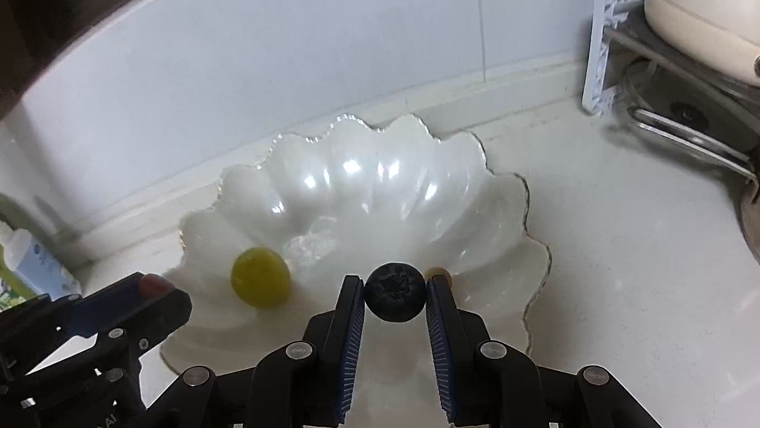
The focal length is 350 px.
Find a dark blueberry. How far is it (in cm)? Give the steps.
Pixel: (394, 288)
Edge pixels: (395, 262), (395, 322)
Size in pixels = 322 - 262 = 60 px
Physical size: about 2.2 cm
Distance from the camera = focal length * physical size / size in pixels = 350 * 2.2 / 60 = 12.8 cm
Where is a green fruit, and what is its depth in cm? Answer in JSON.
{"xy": [260, 275], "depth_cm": 24.3}
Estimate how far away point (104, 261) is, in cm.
34.8
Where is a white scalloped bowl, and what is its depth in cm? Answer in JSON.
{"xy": [353, 199], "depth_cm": 32.3}
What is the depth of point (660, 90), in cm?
34.0
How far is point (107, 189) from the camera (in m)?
0.313
